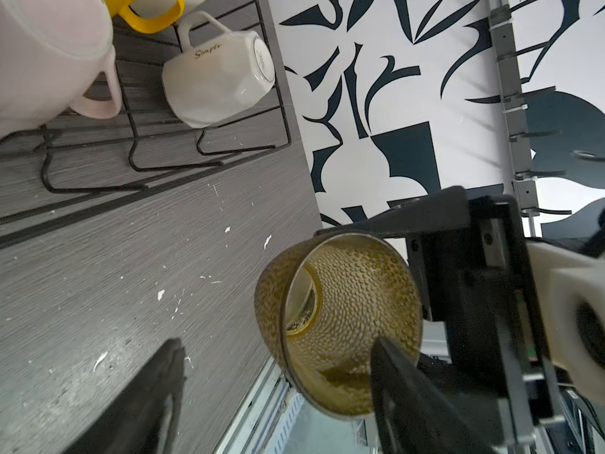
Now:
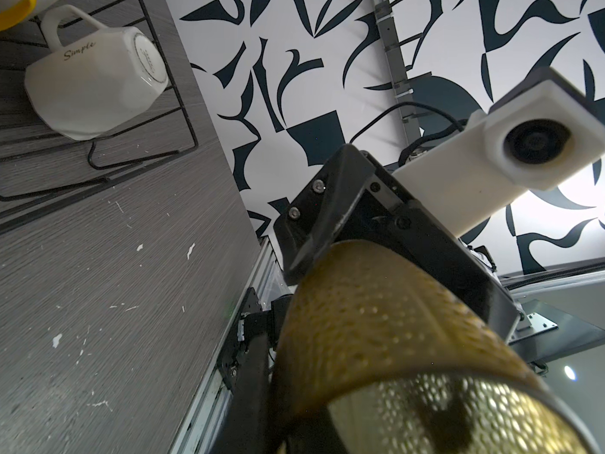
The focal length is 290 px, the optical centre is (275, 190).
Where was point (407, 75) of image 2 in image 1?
[522, 88]
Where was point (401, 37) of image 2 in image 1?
[519, 46]
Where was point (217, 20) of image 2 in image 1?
[314, 25]
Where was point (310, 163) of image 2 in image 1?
[391, 174]
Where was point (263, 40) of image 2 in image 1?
[358, 45]
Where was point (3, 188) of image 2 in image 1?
[137, 161]
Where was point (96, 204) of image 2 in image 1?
[198, 185]
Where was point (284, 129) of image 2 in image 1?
[368, 136]
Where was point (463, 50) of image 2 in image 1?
[603, 63]
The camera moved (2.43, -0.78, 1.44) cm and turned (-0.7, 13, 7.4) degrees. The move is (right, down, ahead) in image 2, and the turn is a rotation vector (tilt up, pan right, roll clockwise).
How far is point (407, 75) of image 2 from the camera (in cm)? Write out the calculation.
Same point in image 1: (522, 88)
Lens distortion: small, but non-square pixels can throw off triangulation
Depth ~ 66.4 cm
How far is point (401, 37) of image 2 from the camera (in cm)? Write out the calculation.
Same point in image 1: (519, 46)
Lens distortion: small, but non-square pixels can throw off triangulation
Depth ~ 64.8 cm
